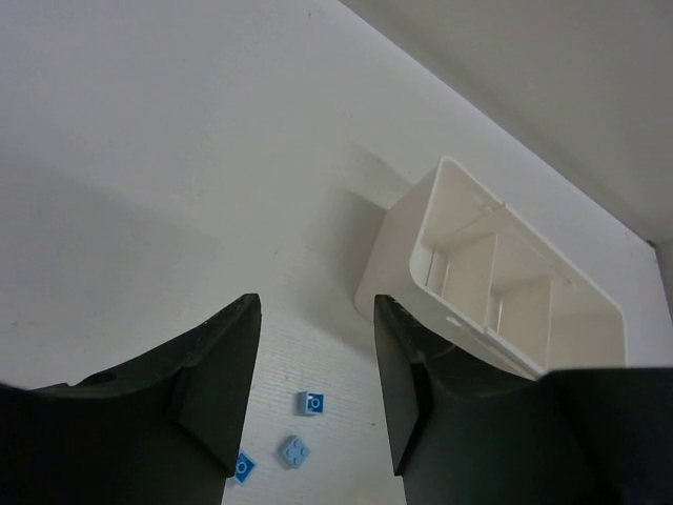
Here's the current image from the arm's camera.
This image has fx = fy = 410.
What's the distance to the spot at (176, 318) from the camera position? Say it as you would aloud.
twenty-eight centimetres
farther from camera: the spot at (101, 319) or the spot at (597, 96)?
the spot at (597, 96)
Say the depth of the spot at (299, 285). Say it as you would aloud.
thirty-four centimetres
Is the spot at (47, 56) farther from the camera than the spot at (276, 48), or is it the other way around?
the spot at (276, 48)
